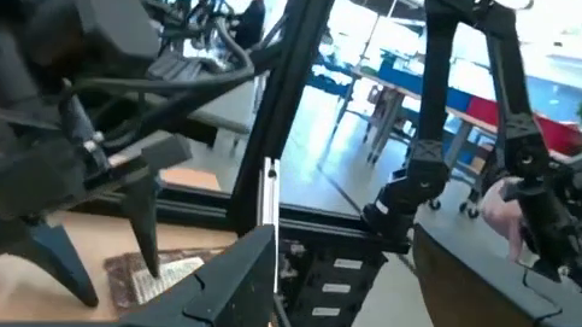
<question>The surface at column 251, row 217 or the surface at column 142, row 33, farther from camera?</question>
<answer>The surface at column 251, row 217.</answer>
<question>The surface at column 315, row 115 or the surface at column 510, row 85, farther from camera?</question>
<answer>The surface at column 315, row 115.</answer>
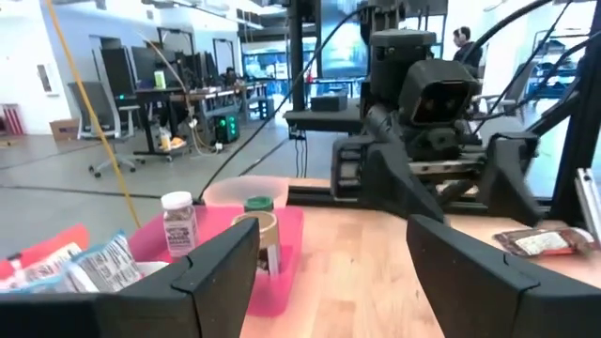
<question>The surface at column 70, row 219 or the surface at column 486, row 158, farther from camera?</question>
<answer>The surface at column 70, row 219.</answer>
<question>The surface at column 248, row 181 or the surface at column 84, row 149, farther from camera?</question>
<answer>The surface at column 84, row 149.</answer>
